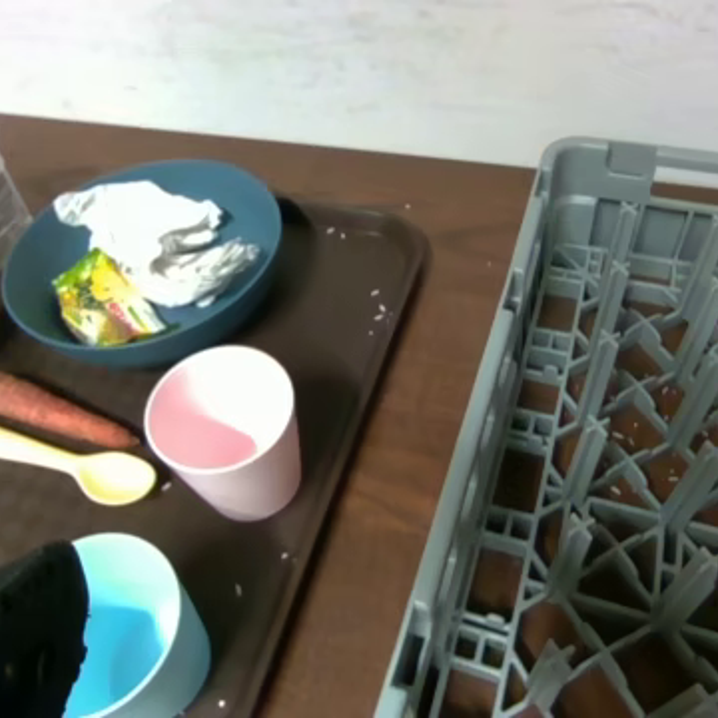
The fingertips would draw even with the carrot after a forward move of 295 millimetres.
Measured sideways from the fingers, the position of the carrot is 248 millimetres left.
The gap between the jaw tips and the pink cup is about 287 millimetres.
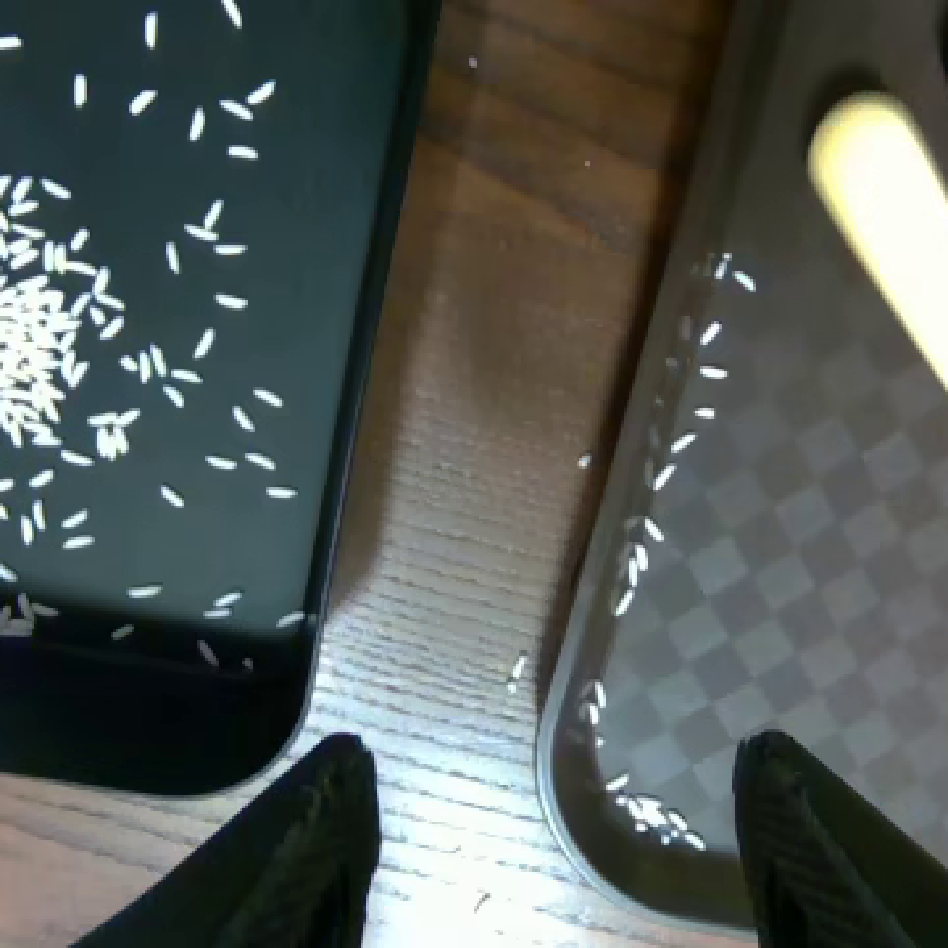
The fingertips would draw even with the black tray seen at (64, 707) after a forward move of 74 millimetres.
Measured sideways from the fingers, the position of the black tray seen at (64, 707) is 106 millimetres left.
